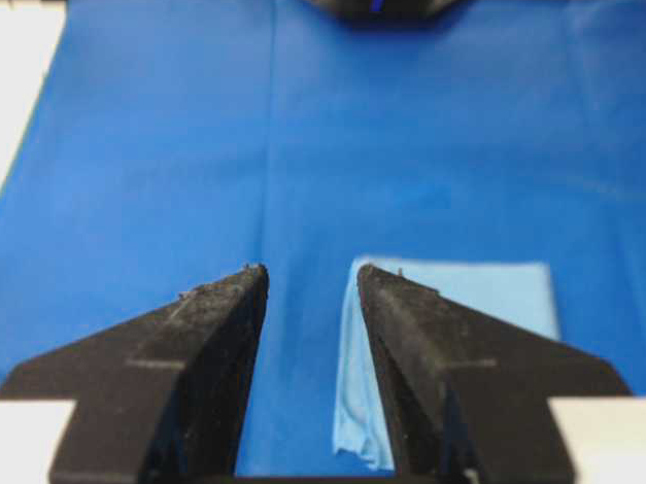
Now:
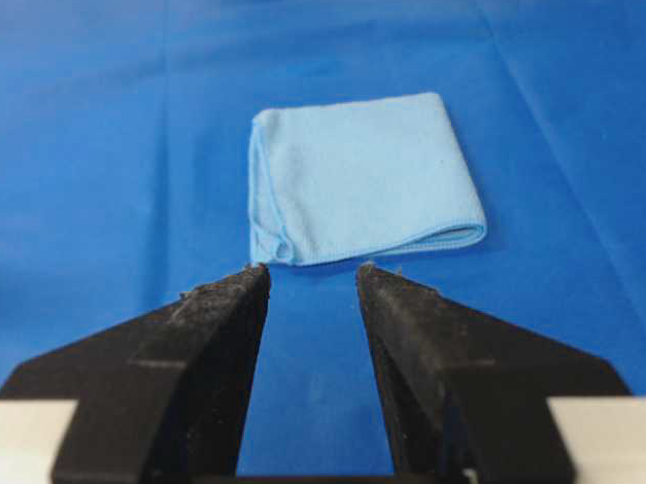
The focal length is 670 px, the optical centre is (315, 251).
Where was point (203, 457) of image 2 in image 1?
on the gripper
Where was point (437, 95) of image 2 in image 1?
[545, 268]
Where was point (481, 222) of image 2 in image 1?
hidden
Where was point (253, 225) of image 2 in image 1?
[344, 406]
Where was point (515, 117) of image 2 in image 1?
[622, 305]
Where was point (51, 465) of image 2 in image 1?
on the gripper
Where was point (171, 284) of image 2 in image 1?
[255, 454]
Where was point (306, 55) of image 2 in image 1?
[411, 179]
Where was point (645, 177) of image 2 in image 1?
out of view
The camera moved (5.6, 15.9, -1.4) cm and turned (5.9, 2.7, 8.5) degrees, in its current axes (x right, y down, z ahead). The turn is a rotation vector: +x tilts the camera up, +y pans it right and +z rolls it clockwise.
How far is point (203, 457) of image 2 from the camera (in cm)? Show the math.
Same point in image 1: it moves with the camera, so can't triangulate
Depth by eye ≈ 11.4 cm
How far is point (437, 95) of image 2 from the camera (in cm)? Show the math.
Same point in image 1: (545, 268)
Lens distortion: small
Corrected for the turn = (545, 268) rotated by (-5.9, -2.7, -8.5) degrees = (517, 305)
Shift in y = 305 − 95 = 210 px
Pixels from centre = 305 − 251 = 54 px
Depth = (focal length × move down − pixels from centre × move ahead) / shift = (670 × 15.9 − 54 × (-1.4)) / 210 = (10653 − (-75.6)) / 210 = 10728.6 / 210 = 51.1 cm
